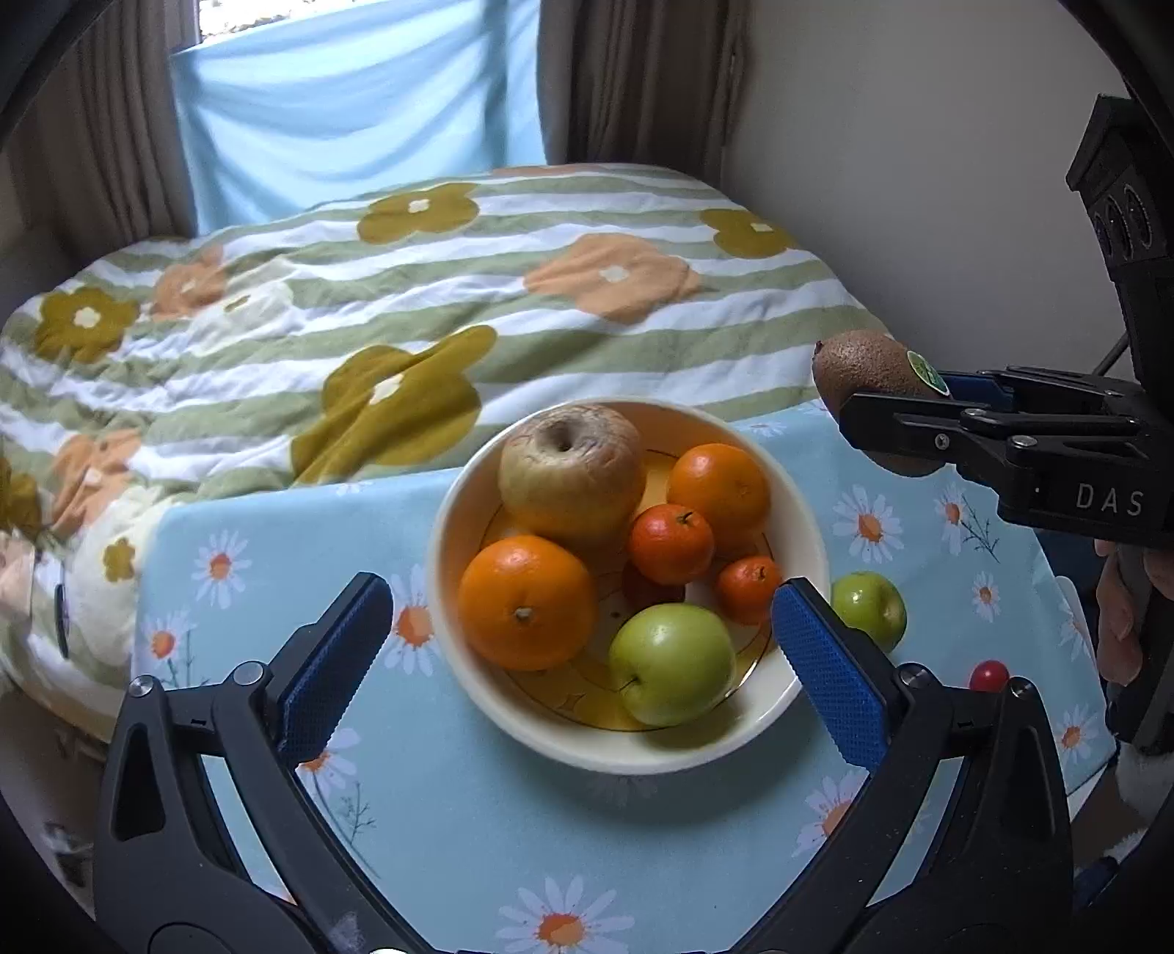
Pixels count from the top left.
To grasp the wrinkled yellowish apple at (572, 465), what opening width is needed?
About 0.067 m.
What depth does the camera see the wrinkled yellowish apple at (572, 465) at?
0.192 m, roughly.
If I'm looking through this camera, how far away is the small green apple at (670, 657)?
0.156 m from the camera.
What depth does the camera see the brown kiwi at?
It's about 0.131 m away.
